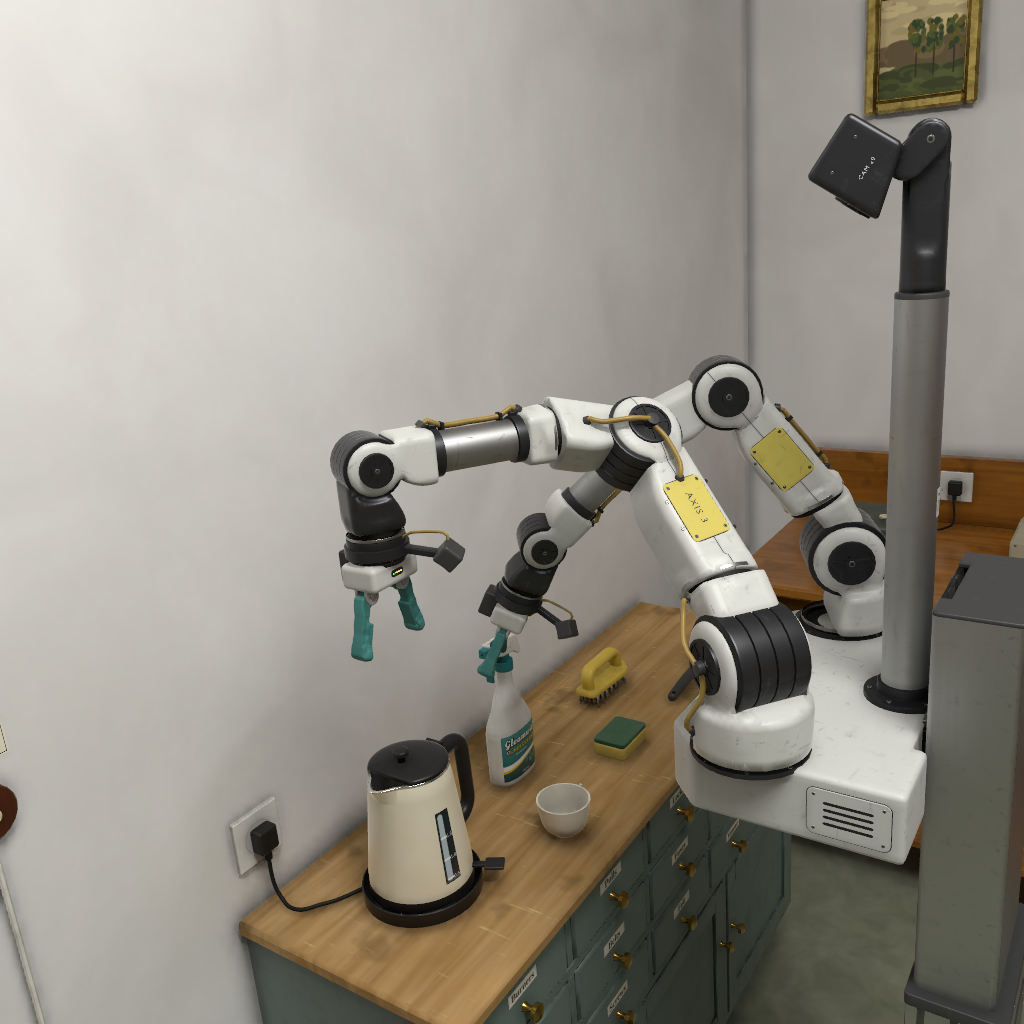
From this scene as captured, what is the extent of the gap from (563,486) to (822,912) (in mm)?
1374

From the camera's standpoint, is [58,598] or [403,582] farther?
[58,598]

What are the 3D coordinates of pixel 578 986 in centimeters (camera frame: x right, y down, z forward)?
(10.2, 72.6, 145.8)

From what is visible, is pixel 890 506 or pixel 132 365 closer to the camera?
pixel 890 506

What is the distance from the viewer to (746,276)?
2.834 metres

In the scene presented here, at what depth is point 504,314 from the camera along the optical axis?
1.820 m

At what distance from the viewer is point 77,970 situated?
119.3 centimetres

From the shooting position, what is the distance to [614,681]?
1961mm

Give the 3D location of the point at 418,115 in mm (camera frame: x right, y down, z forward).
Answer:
(-153, -649, 1562)

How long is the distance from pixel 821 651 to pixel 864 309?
173.6cm

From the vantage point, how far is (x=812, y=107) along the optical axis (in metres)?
2.610

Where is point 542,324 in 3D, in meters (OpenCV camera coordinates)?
(0.062, -0.380, 1.934)

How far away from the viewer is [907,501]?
1.021 metres

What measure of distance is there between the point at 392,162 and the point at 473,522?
0.653 m

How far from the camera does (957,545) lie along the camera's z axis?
251.7 centimetres

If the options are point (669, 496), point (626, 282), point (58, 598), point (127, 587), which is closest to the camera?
point (669, 496)

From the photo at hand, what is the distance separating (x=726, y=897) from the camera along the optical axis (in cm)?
200.2

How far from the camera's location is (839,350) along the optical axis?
2.755 meters

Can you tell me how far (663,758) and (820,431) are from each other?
1.469 m

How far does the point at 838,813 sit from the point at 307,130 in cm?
113.1

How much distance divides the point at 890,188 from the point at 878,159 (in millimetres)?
1852

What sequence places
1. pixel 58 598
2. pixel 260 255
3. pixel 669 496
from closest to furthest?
pixel 669 496
pixel 58 598
pixel 260 255

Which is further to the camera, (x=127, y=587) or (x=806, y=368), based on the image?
(x=806, y=368)
